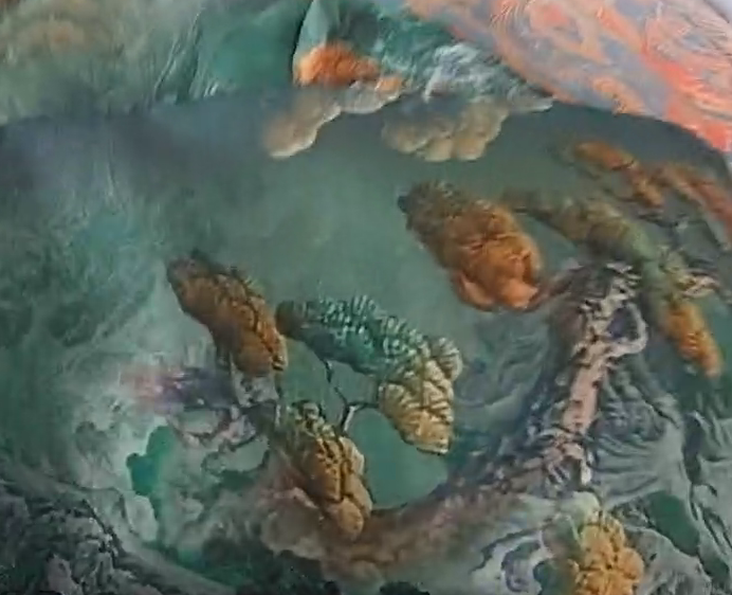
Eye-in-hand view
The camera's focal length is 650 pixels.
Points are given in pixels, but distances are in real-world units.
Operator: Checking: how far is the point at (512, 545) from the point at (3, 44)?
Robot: About 9.3 in, straight-line.
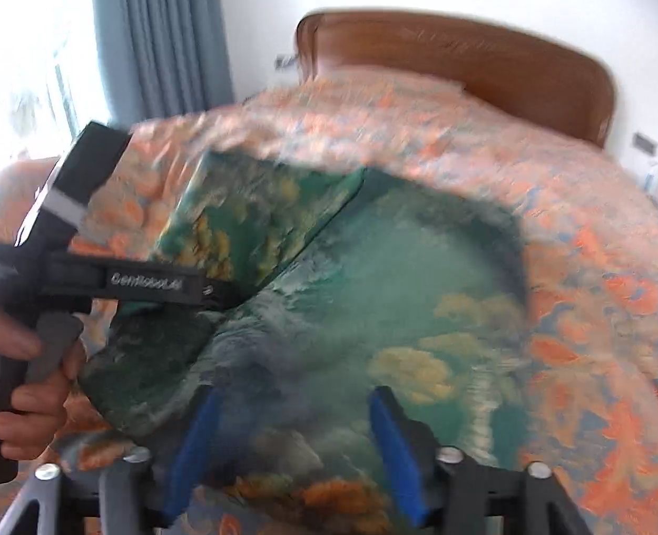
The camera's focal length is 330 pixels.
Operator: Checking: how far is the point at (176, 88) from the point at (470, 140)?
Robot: About 70.2 in, straight-line.
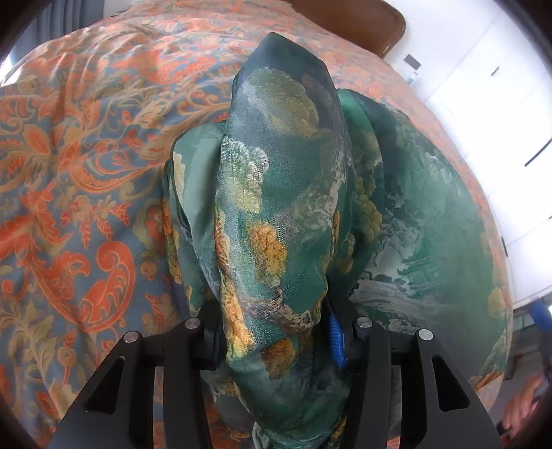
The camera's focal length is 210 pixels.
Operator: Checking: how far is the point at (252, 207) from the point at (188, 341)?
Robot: About 2.1 in, straight-line.
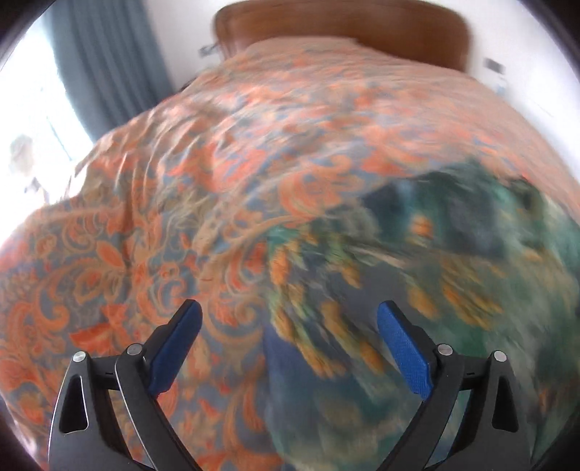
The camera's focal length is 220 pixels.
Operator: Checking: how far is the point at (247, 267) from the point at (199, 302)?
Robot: About 2.3 in, straight-line.
